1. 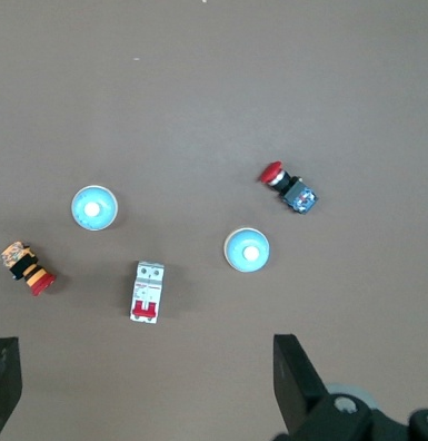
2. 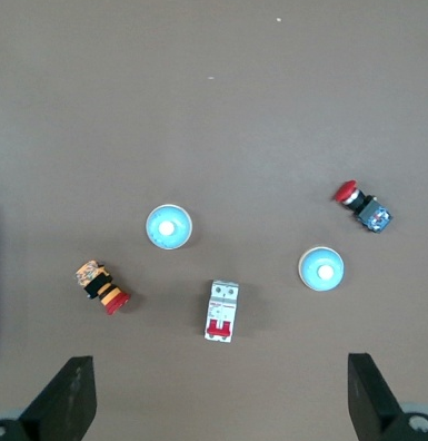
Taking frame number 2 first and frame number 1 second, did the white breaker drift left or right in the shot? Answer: left
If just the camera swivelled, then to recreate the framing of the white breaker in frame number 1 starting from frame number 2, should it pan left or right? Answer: right
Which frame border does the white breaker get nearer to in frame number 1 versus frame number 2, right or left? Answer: left
